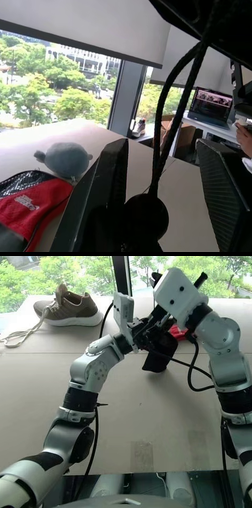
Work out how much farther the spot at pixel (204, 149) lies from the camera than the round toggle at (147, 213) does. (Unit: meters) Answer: 0.025
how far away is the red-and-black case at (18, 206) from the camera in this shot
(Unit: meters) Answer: 0.292
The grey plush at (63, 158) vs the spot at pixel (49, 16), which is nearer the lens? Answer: grey plush at (63, 158)
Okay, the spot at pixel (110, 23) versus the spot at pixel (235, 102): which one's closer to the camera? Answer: spot at pixel (235, 102)
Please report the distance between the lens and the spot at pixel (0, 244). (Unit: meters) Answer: 0.245
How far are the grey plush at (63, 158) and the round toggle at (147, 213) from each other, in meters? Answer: 0.341
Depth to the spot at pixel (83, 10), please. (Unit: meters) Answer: 0.708
